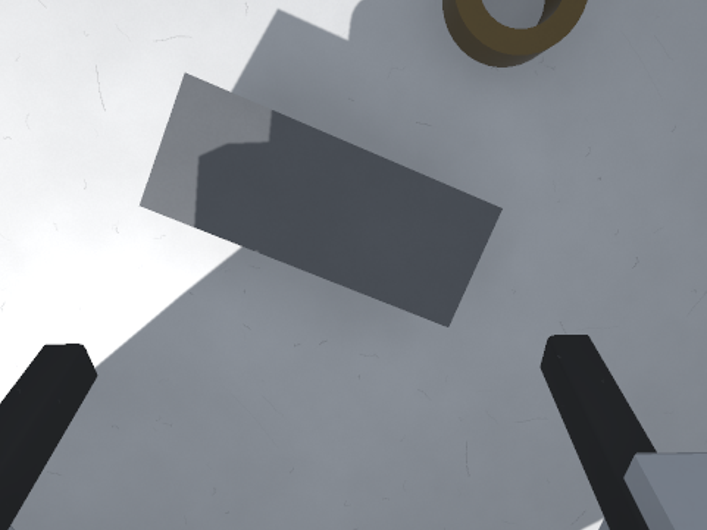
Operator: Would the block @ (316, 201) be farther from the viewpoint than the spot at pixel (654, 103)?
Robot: No.
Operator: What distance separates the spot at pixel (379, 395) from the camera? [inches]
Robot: 8.7 in.
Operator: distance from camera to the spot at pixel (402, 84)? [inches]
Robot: 7.9 in.
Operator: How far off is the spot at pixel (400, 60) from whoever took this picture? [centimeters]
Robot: 19.8 cm.
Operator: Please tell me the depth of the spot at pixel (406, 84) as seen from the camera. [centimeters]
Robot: 20.0 cm.
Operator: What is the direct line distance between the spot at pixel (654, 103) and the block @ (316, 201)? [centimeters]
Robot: 15.4 cm.
